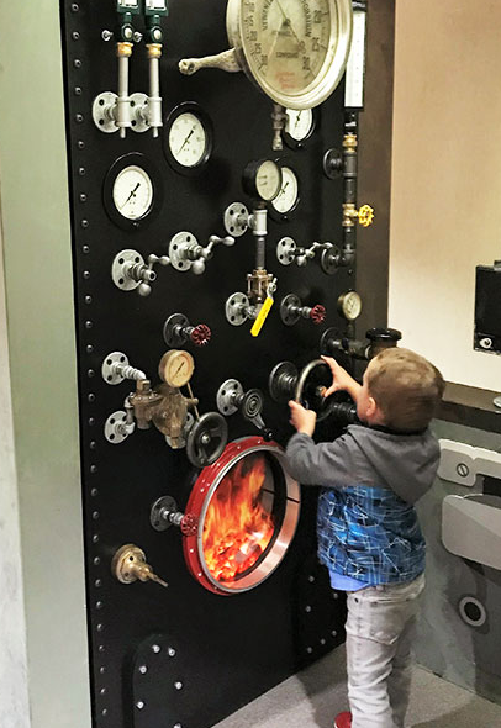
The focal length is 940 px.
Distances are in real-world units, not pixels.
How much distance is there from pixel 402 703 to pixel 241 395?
917 millimetres

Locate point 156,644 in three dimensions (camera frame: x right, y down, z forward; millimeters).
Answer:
(-238, 707, 2382)

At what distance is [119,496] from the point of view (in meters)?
2.24

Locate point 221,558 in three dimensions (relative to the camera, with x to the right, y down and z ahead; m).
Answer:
(-0.08, 0.53, 2.57)

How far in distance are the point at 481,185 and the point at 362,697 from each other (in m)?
2.66

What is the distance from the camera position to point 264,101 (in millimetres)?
2350

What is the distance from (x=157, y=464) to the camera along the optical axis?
7.54 feet

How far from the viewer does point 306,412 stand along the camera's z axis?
2.41 meters

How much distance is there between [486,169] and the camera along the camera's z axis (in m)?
4.22

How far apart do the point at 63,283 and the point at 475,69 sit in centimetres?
280

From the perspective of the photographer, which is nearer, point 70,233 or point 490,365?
point 70,233

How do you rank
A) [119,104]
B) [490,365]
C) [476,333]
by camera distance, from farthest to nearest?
[490,365] > [476,333] > [119,104]

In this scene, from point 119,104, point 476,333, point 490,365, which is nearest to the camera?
point 119,104

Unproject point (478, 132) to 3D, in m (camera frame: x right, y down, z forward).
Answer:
(1.03, -1.04, 4.22)

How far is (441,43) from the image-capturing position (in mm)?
4281

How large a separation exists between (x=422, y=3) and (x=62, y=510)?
10.5 feet

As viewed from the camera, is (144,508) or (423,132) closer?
(144,508)

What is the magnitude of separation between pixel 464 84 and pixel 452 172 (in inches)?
15.4

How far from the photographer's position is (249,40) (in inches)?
83.9

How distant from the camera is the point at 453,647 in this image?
2779mm

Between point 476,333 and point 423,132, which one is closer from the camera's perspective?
point 476,333

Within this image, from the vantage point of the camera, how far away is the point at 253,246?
7.89 feet

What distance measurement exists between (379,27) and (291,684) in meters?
2.01
